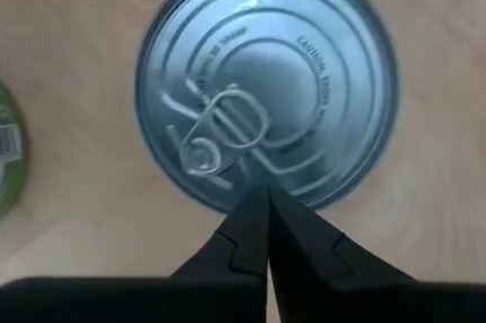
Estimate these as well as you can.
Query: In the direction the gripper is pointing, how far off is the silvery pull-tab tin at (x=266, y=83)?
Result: 0.045 meters
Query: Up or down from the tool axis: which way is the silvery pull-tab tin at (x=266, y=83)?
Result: up
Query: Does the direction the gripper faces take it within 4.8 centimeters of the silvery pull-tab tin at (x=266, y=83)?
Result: yes
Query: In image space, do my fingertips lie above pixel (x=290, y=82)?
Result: no
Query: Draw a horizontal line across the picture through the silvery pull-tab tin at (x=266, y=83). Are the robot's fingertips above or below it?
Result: below
